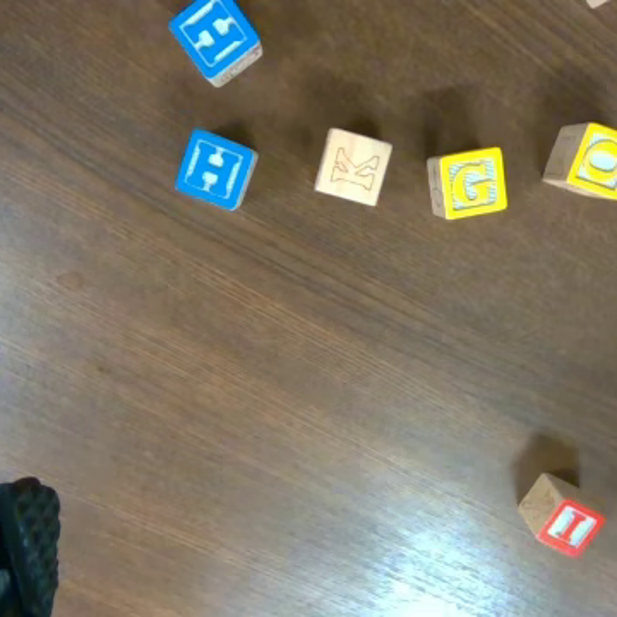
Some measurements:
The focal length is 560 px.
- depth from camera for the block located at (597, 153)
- about 26.9 centimeters
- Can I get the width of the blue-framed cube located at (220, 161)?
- about 3.2 centimeters
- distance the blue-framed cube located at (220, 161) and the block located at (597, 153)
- about 18.2 centimeters
